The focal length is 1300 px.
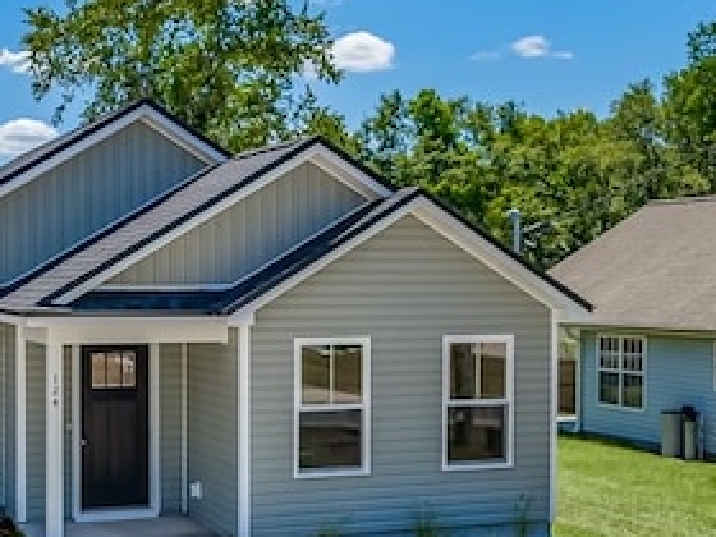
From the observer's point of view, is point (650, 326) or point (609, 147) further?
point (609, 147)

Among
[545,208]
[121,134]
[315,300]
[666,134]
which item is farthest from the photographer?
[666,134]

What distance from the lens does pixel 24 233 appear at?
15400mm

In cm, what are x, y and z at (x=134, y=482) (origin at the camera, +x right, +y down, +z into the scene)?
(-253, 241, 1446)

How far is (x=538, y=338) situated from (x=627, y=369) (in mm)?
10896

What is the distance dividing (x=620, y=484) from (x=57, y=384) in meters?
9.18

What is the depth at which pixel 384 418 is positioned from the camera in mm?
13543

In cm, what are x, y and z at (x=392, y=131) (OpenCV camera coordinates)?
(143, -576, 5648)

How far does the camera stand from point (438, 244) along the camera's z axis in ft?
45.2

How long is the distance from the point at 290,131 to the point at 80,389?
91.7 feet

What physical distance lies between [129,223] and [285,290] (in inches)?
130

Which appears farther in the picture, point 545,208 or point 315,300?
point 545,208

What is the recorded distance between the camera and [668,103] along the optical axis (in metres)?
67.7

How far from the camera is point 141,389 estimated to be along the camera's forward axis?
14.5 meters

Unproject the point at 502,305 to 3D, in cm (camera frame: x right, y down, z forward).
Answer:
(155, 41, 1416)

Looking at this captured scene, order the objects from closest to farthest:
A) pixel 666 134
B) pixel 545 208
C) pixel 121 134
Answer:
pixel 121 134
pixel 545 208
pixel 666 134

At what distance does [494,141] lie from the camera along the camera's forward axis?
55.3m

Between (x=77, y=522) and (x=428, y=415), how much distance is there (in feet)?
13.1

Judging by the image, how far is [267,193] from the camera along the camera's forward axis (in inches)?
554

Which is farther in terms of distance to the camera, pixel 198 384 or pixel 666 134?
pixel 666 134

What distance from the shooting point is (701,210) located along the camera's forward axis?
27963 millimetres

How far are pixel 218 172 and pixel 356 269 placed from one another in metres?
3.08

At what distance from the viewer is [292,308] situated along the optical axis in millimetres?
13124
